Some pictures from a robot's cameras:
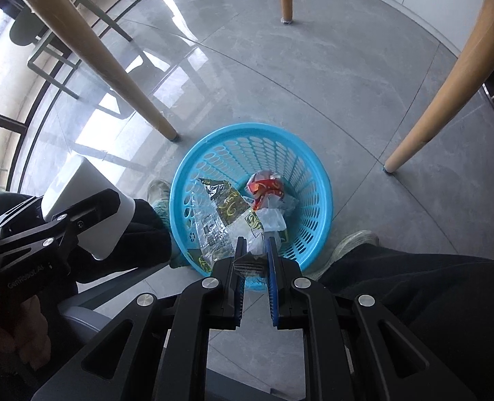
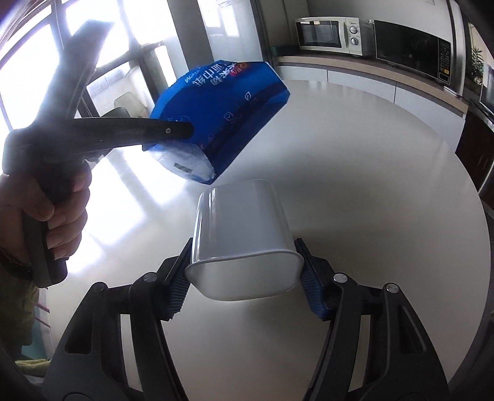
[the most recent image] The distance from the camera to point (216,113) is 16.6 cm.
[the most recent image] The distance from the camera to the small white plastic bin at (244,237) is 8.3 cm.
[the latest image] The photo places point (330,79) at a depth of 82.3 cm.
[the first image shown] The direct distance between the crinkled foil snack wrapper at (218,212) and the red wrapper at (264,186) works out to 30.1 cm.
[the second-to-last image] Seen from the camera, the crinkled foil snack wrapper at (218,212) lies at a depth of 15.9 cm.
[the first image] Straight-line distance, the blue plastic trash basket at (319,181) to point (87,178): 29.4 cm.
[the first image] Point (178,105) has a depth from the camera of 65.2 cm.
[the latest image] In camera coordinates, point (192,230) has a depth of 17.6 cm.
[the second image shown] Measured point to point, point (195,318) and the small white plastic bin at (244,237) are 8.8 cm apart.
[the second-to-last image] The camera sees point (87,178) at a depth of 10.7 cm.
